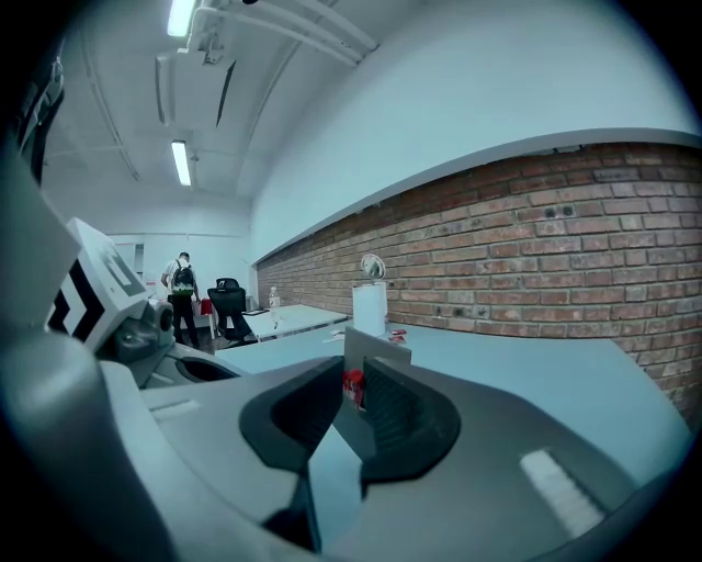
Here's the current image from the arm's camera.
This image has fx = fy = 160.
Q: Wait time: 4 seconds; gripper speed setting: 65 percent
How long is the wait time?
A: The wait time is 4 seconds.
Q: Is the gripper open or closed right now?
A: Partly open
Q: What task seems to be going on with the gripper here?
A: Handling small items on a table
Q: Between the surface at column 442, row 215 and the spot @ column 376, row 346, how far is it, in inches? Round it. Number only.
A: 25
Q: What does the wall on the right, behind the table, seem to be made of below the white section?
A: Red brick
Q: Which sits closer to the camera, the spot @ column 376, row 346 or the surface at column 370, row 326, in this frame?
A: spot @ column 376, row 346
